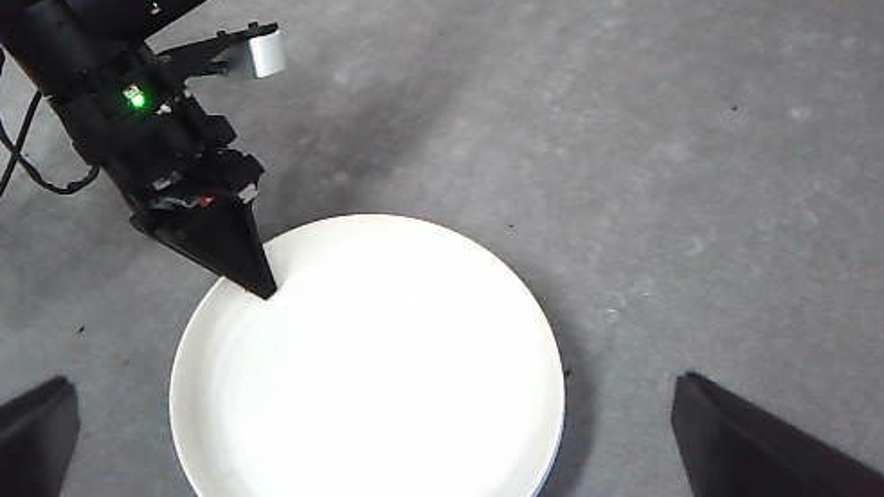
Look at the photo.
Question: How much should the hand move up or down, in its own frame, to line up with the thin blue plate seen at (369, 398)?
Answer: down: 0.192 m

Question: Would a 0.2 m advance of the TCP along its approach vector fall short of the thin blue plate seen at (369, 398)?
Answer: yes

